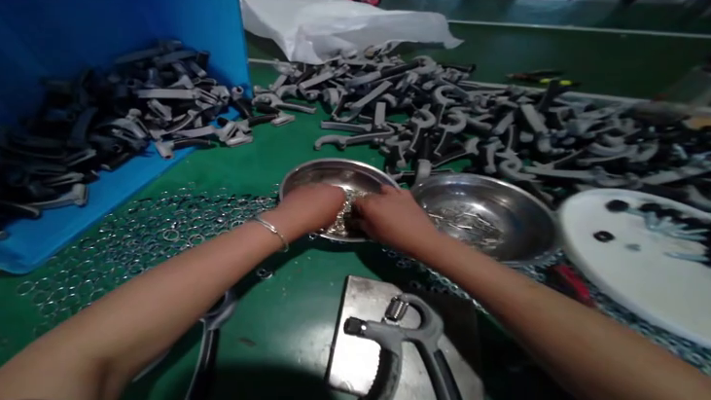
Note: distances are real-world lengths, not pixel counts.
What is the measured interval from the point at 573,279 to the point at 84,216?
68.6 cm

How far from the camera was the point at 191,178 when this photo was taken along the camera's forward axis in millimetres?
501

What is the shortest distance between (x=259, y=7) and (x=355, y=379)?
44.72 inches

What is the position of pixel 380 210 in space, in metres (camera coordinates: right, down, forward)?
(0.026, 0.015, 0.399)

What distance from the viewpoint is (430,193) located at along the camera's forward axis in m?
0.525

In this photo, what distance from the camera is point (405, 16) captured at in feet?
2.839

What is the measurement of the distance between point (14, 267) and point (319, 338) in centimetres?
40.3

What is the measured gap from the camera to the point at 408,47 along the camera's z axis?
3.411ft

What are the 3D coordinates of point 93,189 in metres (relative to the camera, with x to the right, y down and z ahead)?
(-0.443, -0.020, 0.427)

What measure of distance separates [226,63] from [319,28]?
10.97 inches

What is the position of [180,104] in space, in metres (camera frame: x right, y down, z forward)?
(-0.347, -0.254, 0.522)

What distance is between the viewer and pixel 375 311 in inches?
15.35

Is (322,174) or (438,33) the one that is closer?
(322,174)

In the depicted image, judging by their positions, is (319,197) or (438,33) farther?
(438,33)

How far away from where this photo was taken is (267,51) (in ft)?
3.426

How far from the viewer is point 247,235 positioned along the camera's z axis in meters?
0.286

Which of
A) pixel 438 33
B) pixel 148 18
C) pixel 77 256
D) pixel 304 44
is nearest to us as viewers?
pixel 77 256

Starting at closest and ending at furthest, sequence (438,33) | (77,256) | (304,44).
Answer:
(77,256), (304,44), (438,33)

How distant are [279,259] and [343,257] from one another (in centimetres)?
9.1

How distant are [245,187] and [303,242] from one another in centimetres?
17.6

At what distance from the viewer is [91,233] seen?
0.390 meters

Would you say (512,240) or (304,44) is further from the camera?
(304,44)

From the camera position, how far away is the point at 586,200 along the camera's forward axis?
22.40 inches
